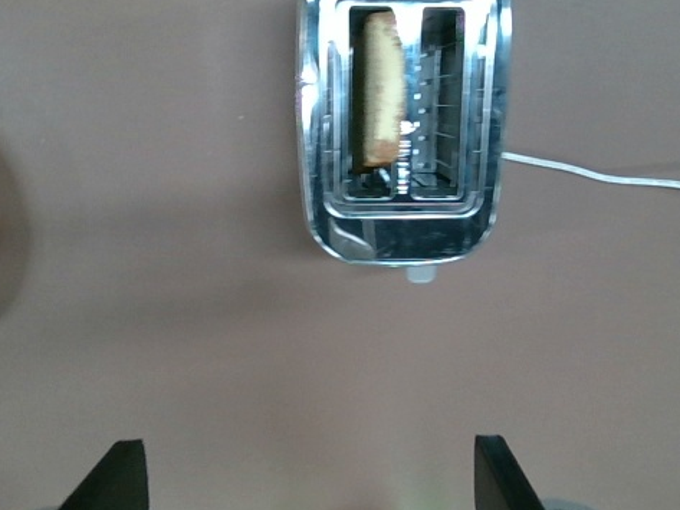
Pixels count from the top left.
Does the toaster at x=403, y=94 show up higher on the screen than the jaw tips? Yes.
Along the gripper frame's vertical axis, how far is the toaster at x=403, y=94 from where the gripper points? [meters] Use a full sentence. The up/down move of the end effector in its own frame that lines it up with the toaster at x=403, y=94 is 0.141 meters up.
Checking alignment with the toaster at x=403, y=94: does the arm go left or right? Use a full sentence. With respect to the fingers, the toaster at x=403, y=94 is located on the right.
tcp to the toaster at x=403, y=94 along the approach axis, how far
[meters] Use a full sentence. The approach-axis offset between the TCP and the toaster at x=403, y=94 is 0.262 meters.
